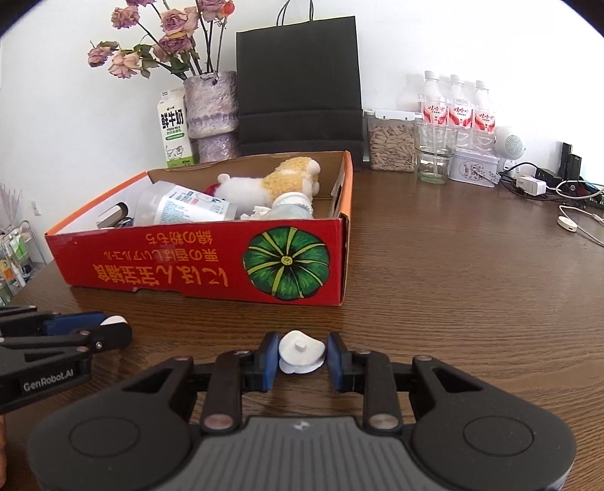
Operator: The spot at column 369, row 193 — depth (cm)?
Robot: 42.3 centimetres
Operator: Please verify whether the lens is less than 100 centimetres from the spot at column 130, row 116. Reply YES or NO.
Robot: YES
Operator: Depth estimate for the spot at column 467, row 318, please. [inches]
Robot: 7.4 inches
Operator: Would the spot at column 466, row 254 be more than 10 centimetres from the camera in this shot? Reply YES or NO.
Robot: YES
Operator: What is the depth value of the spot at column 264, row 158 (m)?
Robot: 0.374 metres
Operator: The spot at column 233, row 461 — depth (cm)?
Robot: 4.3 centimetres
